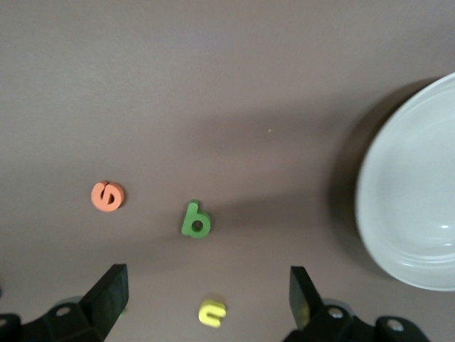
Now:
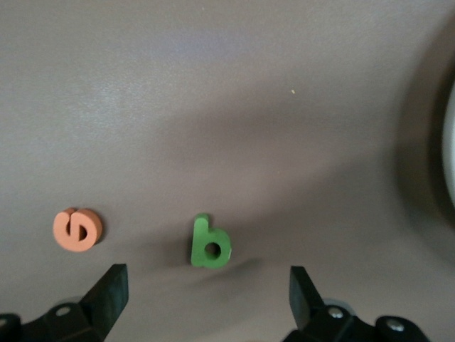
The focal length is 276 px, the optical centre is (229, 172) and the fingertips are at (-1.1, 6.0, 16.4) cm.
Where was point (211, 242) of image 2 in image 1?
[197, 220]
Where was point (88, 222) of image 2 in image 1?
[116, 192]
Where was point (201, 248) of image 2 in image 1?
[190, 223]
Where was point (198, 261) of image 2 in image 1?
[186, 231]
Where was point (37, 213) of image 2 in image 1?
[81, 179]
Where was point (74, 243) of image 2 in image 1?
[104, 205]
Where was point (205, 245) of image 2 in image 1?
[193, 221]
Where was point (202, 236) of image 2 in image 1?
[192, 215]
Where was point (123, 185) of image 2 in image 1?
[144, 170]
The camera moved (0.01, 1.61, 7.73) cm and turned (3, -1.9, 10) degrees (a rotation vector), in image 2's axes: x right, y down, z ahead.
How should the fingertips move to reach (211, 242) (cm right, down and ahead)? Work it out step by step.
Same point in image 1: (197, 220)
Lens distortion: small
With the camera's turn undone = (197, 220) rotated by (-3, 1.9, -10) degrees = (216, 239)
Parallax in x = 216 − 211 = 5 px, too small to triangulate
Depth by eye ≈ 17.4 cm
Right of the camera = (x − centre x) × depth / focal length = (211 − 229) × 17.4 / 276 = -1.1 cm
Down from the camera = (y − centre y) × depth / focal length = (242 − 172) × 17.4 / 276 = 4.4 cm
Offset = (right, down, depth) − fingertips = (-1.1, 4.4, 17.4) − (-1.1, 6.0, 16.4) = (0.0, -1.6, 1.0) cm
Between the fingers? maybe
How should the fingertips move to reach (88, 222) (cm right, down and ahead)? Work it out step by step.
Same point in image 1: (116, 192)
Lens distortion: small
With the camera's turn undone = (116, 192) rotated by (-3, 1.9, -10) degrees = (132, 225)
Parallax in x = 132 − 88 = 44 px
Pixels from centre = 132 − 229 = -97 px
Depth = (focal length × move right − pixels from centre × move ahead) / parallax = (276 × 0.01 − (-97) × 7.73) / 44 = (2.76 − (-749.81)) / 44 = 752.57 / 44 = 17.1 cm
Right of the camera = (x − centre x) × depth / focal length = (88 − 229) × 17.1 / 276 = -8.7 cm
Down from the camera = (y − centre y) × depth / focal length = (222 − 172) × 17.1 / 276 = 3.1 cm
Offset = (right, down, depth) − fingertips = (-8.7, 3.1, 17.1) − (-1.1, 6.0, 16.4) = (-7.6, -2.9, 0.7) cm
Between the fingers? no
